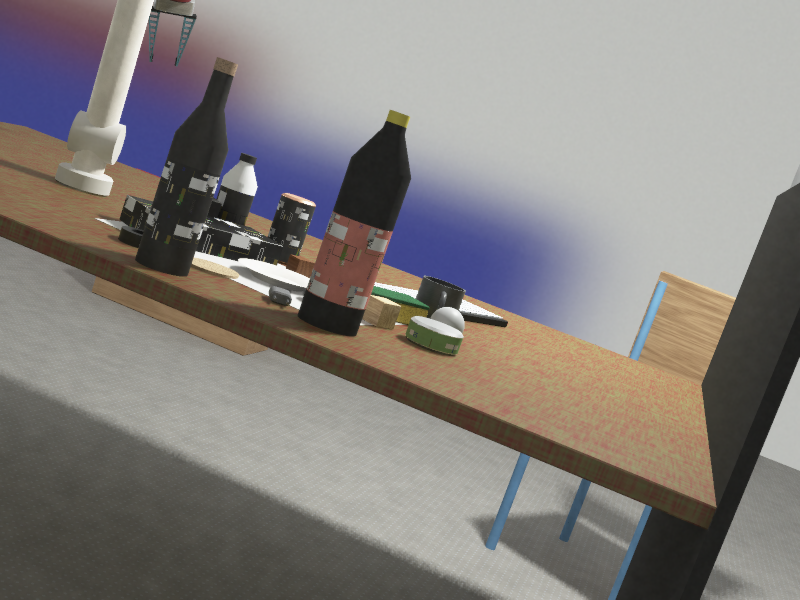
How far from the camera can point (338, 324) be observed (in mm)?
1428

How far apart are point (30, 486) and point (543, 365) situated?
1145 millimetres

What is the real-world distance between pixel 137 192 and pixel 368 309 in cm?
80.1

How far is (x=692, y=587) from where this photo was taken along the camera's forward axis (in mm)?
1207

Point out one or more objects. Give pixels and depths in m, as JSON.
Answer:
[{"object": "block", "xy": [381, 312], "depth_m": 1.589}, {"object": "plate", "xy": [277, 274], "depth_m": 1.720}]

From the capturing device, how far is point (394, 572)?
2.434 meters

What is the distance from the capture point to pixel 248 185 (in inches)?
73.92

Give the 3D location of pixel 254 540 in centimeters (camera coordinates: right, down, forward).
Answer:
(-32.6, 53.8, 233.7)

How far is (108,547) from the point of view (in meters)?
2.063

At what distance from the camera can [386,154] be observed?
1403mm

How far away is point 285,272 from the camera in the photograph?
1733 millimetres

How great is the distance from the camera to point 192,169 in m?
1.412

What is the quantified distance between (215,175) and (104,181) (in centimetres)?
57.7

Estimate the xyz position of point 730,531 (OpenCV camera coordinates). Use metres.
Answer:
(1.236, 0.866, 3.903)

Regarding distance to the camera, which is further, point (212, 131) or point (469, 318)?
point (469, 318)

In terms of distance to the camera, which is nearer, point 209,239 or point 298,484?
point 209,239

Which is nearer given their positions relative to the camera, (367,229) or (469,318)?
(367,229)

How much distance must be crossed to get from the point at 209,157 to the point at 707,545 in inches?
31.69
